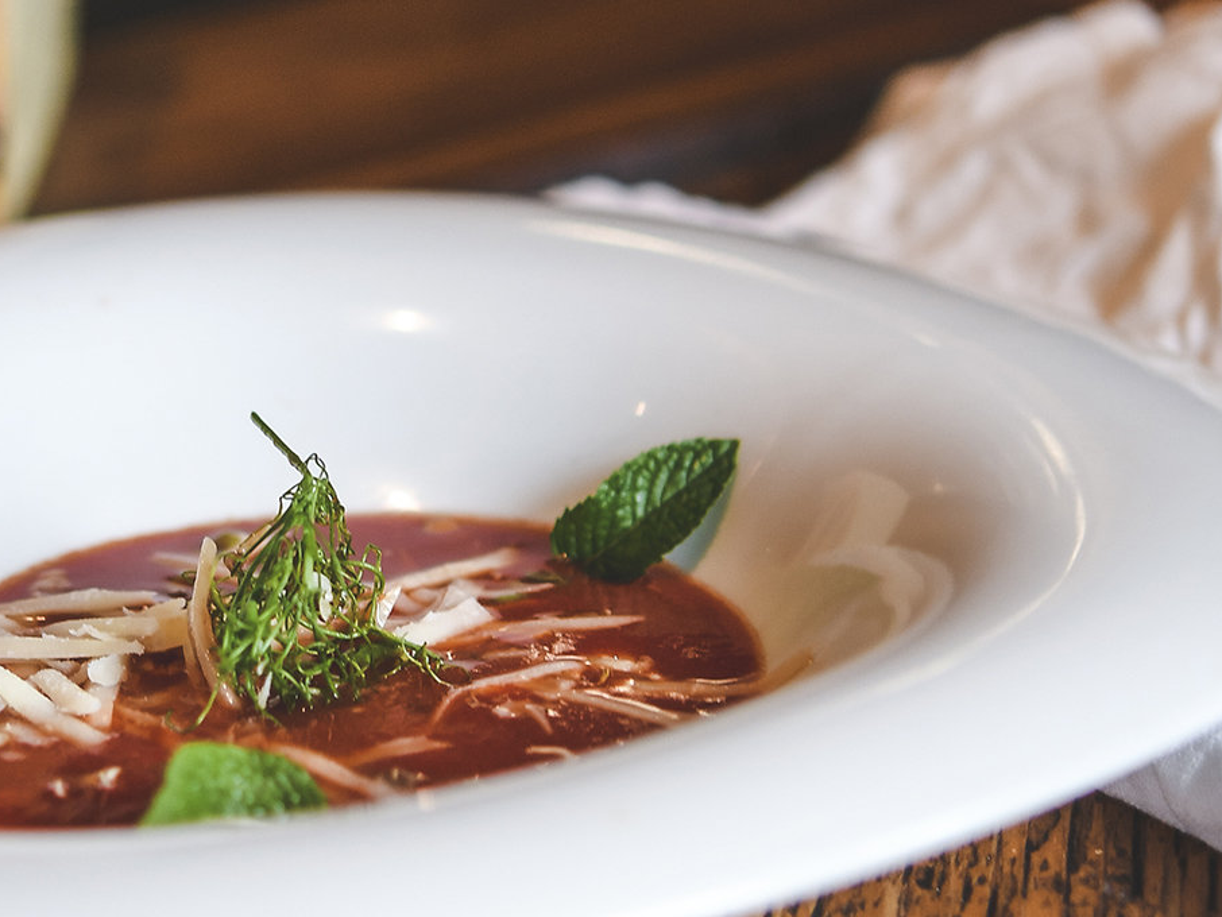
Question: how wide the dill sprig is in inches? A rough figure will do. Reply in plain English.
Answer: Around 1 inch across.

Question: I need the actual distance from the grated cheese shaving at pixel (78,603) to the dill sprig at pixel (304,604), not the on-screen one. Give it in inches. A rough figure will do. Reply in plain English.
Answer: roughly 2 inches

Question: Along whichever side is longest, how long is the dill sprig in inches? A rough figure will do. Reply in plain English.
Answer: I'd put the dill sprig at 2 inches.

